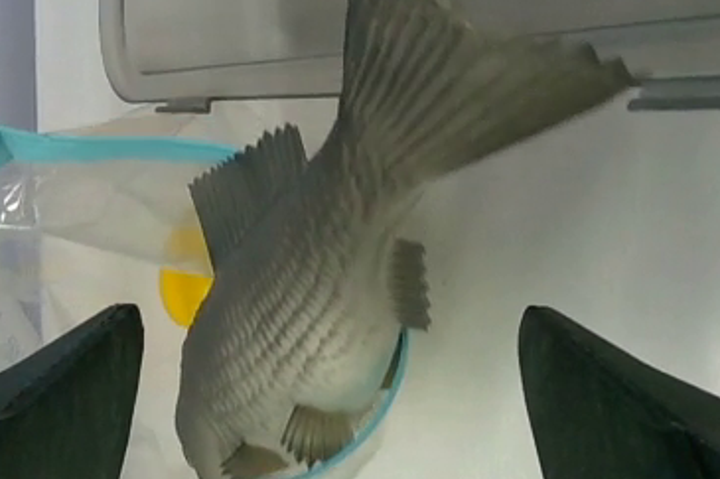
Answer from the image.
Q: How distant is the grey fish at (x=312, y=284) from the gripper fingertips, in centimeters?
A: 2.0
